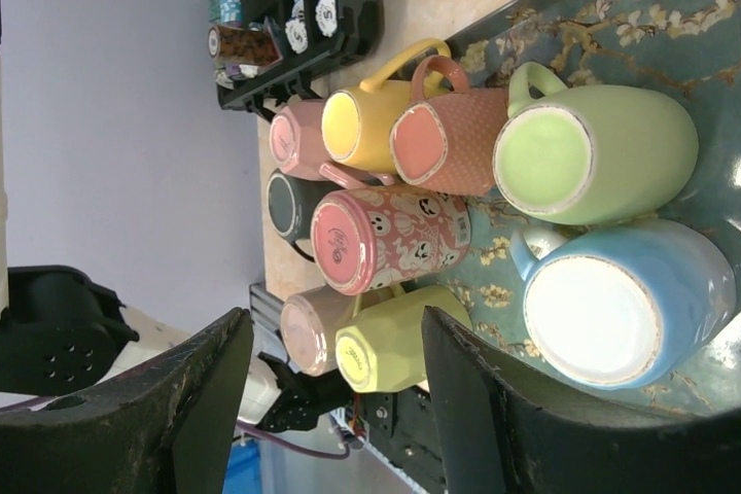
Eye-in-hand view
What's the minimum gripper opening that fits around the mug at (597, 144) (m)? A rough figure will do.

approx. 0.07 m

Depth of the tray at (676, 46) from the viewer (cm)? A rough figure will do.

approx. 26 cm

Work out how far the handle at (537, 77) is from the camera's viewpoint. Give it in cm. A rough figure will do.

approx. 30 cm

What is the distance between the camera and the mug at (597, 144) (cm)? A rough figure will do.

approx. 21 cm

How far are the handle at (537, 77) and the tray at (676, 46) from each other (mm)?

approx. 76 mm

